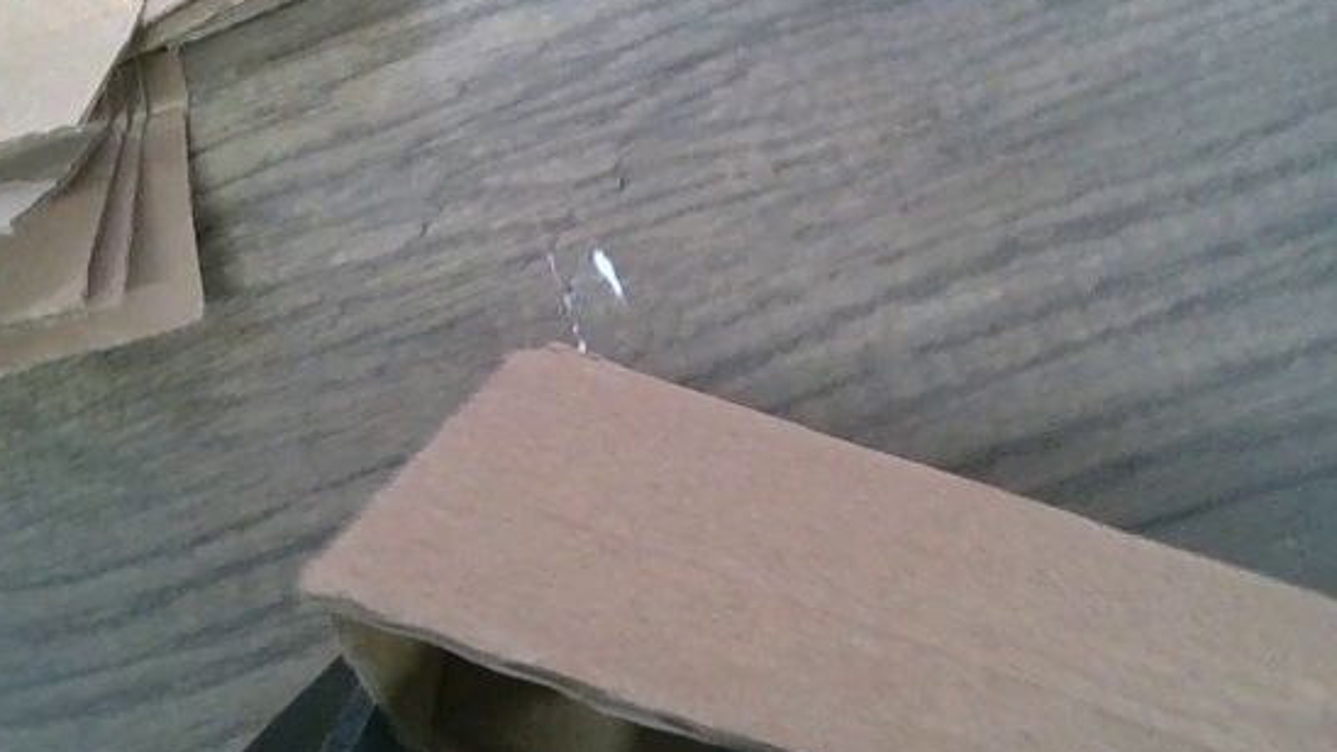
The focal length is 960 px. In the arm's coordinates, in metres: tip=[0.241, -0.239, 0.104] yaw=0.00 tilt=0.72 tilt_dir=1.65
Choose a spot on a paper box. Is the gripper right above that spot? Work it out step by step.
Paper box: pixel (618, 553)
Spot straight below the gripper: (572, 691)
Offset right in the picture: about 0.006 m
Offset up in the picture: about 0.012 m
Picture right, in the arm's axes = (cos(yaw), sin(yaw)) = (cos(0.00), sin(0.00)) = (1.000, 0.000)
Picture up, in the arm's axes = (-sin(yaw), cos(yaw)) = (0.000, 1.000)
Move = offset right * picture right + offset up * picture up = 0.006 * (1.000, 0.000) + 0.012 * (0.000, 1.000) = (0.006, 0.012) m
New position = tip + move = (0.241, -0.239) + (0.006, 0.012) = (0.247, -0.227) m
Length of the move = sqrt(0.006^2 + 0.012^2) = 0.013 m
Lined up (within 0.02 m)? 0.013 < 0.02, so yes
